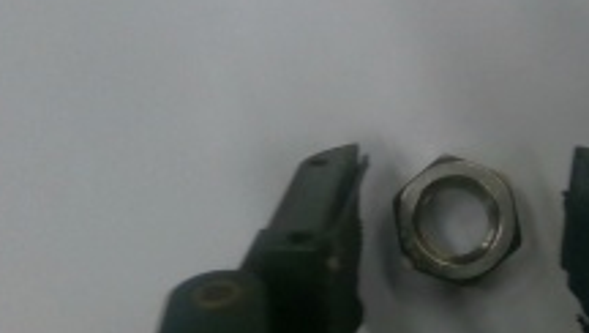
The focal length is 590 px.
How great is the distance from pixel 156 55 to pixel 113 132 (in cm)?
1.8

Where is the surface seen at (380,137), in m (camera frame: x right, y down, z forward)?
(0.017, -0.006, 0.118)

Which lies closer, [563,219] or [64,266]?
[563,219]

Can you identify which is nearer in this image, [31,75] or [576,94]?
[576,94]

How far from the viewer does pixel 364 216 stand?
0.12 m

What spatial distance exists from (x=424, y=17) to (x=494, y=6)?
15 mm

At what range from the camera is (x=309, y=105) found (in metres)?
0.12

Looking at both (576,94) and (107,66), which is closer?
(576,94)

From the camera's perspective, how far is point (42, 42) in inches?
5.38

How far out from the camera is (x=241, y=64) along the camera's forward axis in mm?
126

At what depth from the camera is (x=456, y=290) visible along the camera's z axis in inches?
4.36

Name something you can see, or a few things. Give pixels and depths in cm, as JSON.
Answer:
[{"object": "steel hex nut", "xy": [459, 219], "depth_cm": 11.2}]

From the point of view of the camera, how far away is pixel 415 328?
11.2 centimetres

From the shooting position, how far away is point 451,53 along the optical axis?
0.12 m

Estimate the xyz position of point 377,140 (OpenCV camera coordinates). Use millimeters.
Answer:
(17, -5, 118)

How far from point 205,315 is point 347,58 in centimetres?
6.9

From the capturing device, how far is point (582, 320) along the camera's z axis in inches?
4.08

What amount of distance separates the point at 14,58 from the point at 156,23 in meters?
0.03
